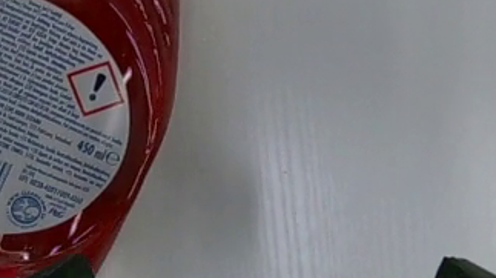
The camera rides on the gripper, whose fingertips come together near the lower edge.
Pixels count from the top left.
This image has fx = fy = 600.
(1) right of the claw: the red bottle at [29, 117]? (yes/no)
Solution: no
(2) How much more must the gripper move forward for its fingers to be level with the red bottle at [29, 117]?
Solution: 72 millimetres
